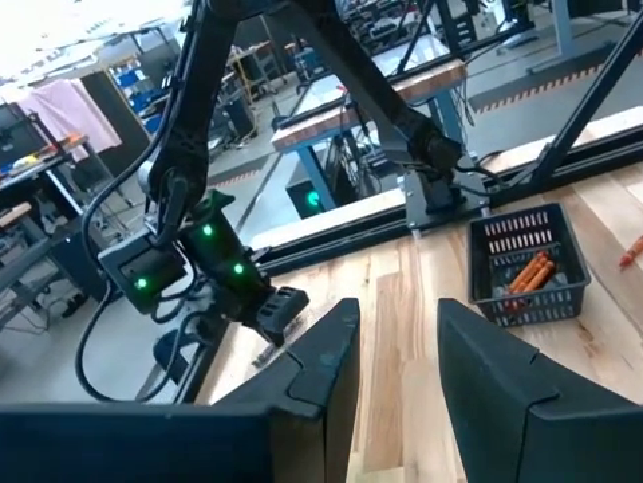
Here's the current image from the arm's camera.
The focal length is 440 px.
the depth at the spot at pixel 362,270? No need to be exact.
65 cm
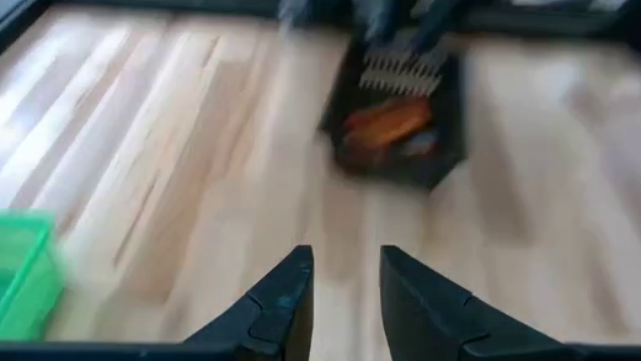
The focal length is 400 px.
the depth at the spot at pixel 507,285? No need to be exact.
28 cm
